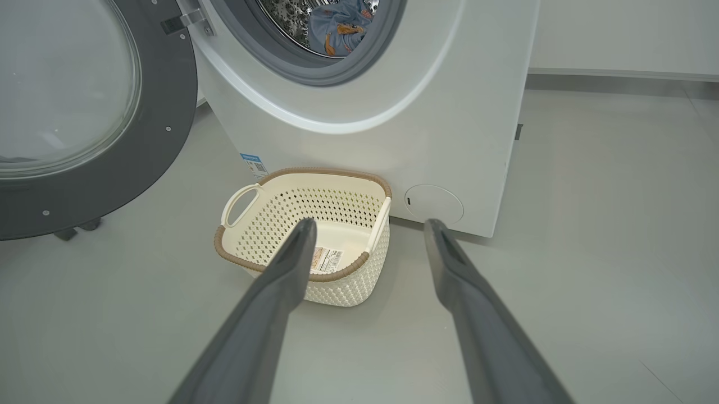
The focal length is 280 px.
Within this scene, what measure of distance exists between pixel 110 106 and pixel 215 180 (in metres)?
0.526

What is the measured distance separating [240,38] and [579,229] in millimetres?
720

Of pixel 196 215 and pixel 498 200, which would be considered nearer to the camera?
pixel 498 200

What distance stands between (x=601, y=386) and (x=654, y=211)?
393 mm

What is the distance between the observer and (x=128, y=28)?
37.4 cm

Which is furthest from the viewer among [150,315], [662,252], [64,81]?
[150,315]

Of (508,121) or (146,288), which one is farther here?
(146,288)

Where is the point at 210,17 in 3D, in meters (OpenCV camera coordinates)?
(-0.249, -0.342, 0.448)

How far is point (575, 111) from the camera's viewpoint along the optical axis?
796mm

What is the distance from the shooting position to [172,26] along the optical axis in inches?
16.47

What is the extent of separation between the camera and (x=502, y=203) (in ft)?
2.018

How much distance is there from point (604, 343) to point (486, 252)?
225 mm

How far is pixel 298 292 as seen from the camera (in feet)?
0.295

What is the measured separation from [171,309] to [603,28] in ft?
4.261

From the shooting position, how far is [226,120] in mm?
604

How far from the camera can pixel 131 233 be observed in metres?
0.792

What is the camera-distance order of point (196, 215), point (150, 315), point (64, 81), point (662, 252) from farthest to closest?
point (196, 215)
point (150, 315)
point (662, 252)
point (64, 81)

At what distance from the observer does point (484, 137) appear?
38.0cm

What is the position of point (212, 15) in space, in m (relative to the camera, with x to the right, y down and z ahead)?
(-0.243, -0.343, 0.444)

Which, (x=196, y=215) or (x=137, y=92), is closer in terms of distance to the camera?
(x=137, y=92)

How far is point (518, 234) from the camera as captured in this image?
0.549 metres

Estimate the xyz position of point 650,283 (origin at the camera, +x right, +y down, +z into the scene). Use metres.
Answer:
(0.492, 0.106, 0.431)

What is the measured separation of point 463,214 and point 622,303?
0.948 ft
